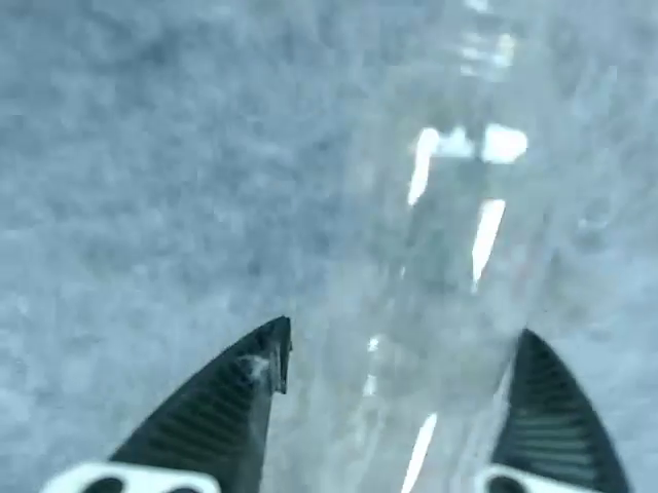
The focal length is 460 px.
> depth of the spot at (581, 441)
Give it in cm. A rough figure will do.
about 8 centimetres
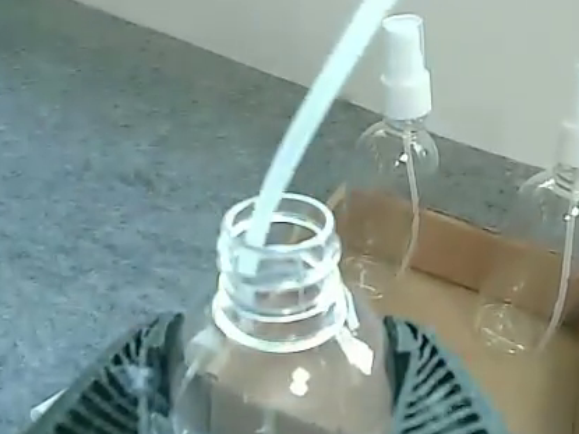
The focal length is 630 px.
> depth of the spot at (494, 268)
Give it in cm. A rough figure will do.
about 34 centimetres
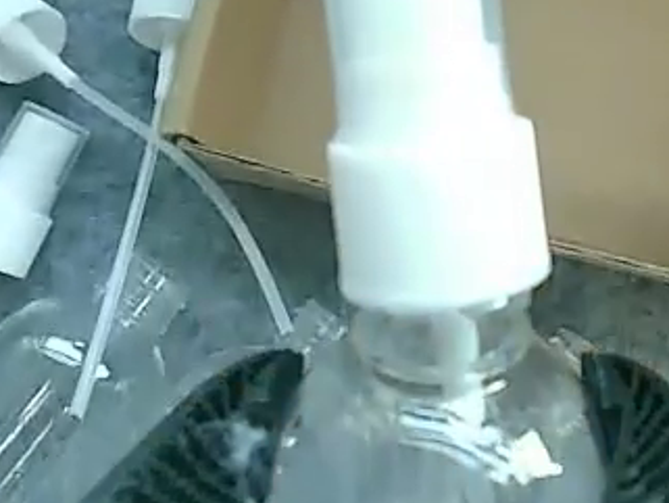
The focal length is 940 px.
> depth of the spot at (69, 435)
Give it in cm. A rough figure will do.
about 25 centimetres
